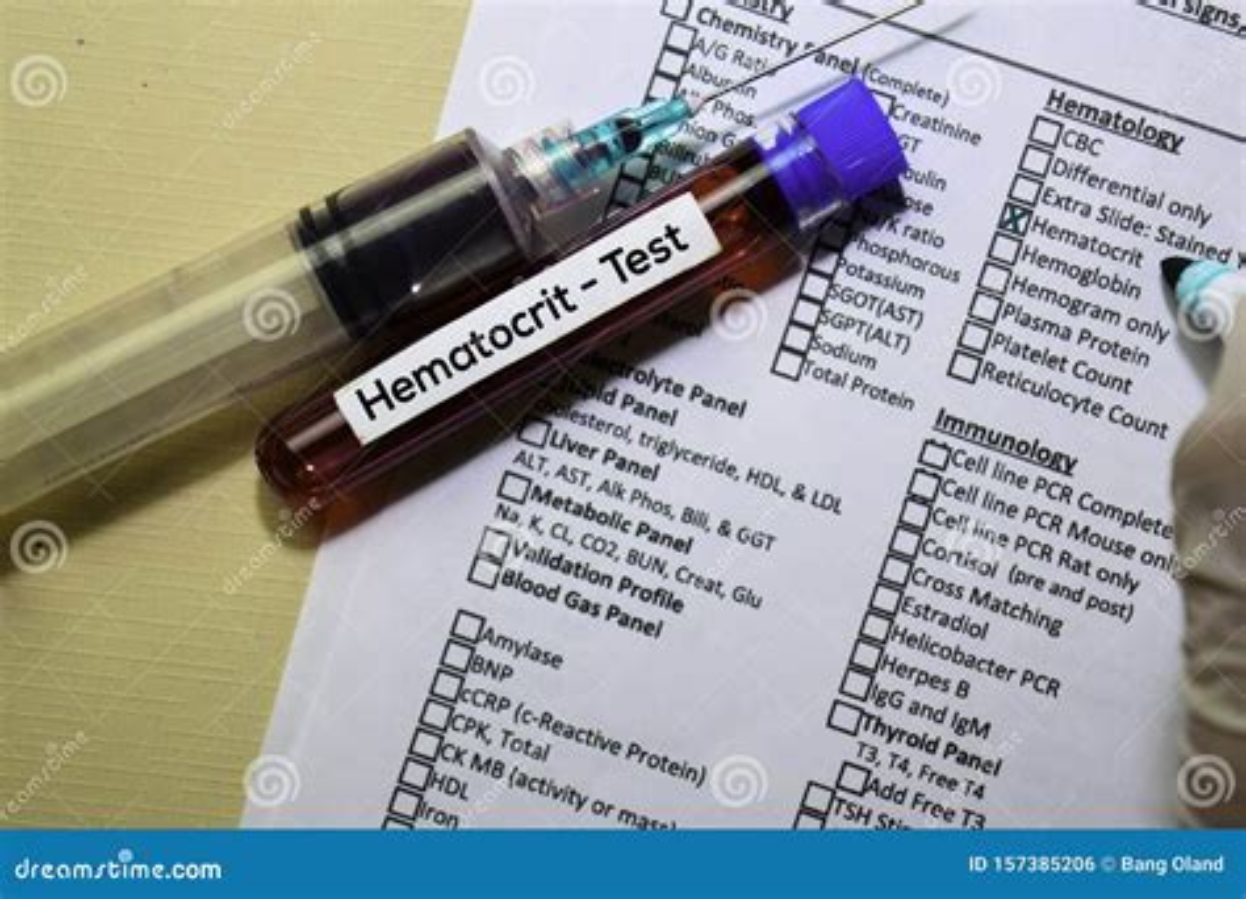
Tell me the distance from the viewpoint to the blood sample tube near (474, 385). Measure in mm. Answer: Looks like 286 mm.
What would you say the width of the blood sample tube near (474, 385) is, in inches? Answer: About 0.5 in across.
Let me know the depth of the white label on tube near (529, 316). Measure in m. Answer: Its depth is about 0.284 m.
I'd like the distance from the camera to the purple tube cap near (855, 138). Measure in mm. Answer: Its depth is about 286 mm.
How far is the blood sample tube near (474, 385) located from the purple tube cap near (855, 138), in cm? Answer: Roughly 6.4 cm in a straight line.
